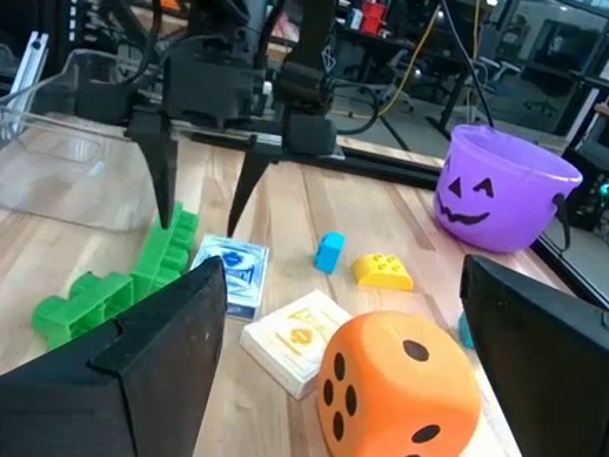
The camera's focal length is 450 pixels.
Input: Suppose you drive the end effector forward by 500 millimetres. Would you still come up short of the white-blue card pack near (245, 256)? Answer yes or no.
Output: no
Input: Calculate the end-effector-frame translation, excluding approach, that aligns the gripper with the orange die near (398, 401). Roughly is fine.
Output: right 38 millimetres and down 135 millimetres
Input: From the wrist camera view, how far is the small blue brick near (331, 245) from the fingertips? Roughly is fine.
Output: around 359 millimetres
Input: How far forward along the gripper's pointing direction does the orange die near (398, 401) sit relative to the gripper's fingertips? Roughly is fine.
Output: around 101 millimetres
Input: Horizontal alignment with the white-blue card pack near (245, 256) requires moving which way, left or right?
Output: left
